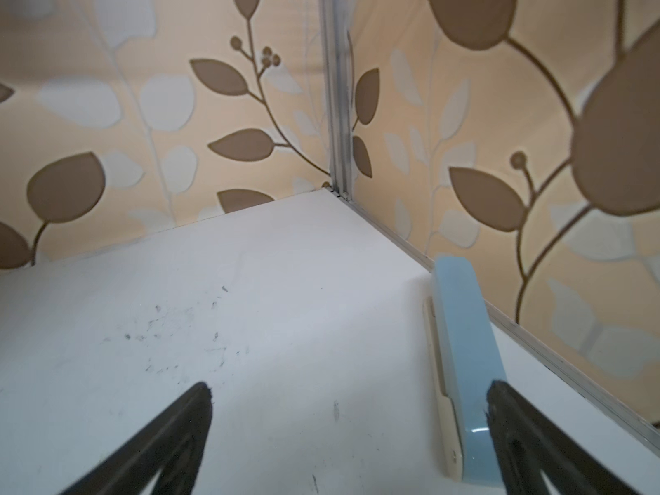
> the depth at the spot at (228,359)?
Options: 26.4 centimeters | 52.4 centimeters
26.4 centimeters
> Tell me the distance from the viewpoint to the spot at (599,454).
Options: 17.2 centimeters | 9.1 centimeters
17.2 centimeters
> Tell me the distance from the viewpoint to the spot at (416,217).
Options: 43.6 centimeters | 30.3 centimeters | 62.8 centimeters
43.6 centimeters
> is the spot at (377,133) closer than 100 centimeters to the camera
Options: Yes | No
Yes
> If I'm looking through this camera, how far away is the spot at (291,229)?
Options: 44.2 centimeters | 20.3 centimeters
44.2 centimeters
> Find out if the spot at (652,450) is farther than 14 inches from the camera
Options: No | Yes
No
